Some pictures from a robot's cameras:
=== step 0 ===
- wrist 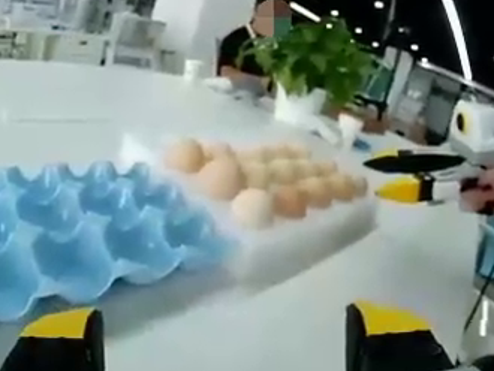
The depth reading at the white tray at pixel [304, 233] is twenty-nine centimetres.
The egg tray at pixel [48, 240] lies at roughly sixteen centimetres from the camera.
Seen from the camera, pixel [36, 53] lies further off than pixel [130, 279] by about two hundred forty-eight centimetres.
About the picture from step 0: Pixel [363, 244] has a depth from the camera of thirty-seven centimetres.
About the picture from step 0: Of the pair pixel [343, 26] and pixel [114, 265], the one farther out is pixel [343, 26].
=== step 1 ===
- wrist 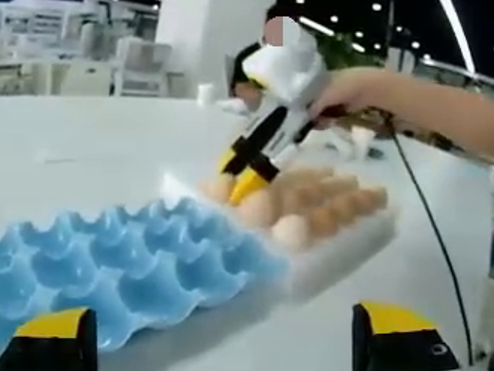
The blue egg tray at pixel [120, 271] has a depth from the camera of twenty centimetres.
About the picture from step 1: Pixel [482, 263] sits forty centimetres from the camera.
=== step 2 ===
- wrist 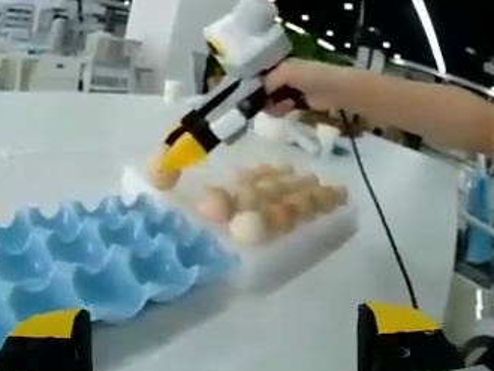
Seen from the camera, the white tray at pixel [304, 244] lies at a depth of thirty-five centimetres.
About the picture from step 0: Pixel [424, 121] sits five hundred eight centimetres from the camera.
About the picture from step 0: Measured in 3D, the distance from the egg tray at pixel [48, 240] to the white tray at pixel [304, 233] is twenty-two centimetres.
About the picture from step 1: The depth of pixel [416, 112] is thirty-four centimetres.
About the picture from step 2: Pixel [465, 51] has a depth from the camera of four hundred forty-seven centimetres.
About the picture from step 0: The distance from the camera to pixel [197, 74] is one hundred seventeen centimetres.
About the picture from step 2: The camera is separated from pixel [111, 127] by sixty-eight centimetres.
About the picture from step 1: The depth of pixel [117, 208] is twenty-eight centimetres.
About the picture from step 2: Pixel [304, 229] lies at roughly thirty-seven centimetres from the camera.
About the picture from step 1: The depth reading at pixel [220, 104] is one hundred twenty-two centimetres.
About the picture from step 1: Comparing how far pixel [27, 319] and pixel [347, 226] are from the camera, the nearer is pixel [27, 319].
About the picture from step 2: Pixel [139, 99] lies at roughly one hundred nine centimetres from the camera.
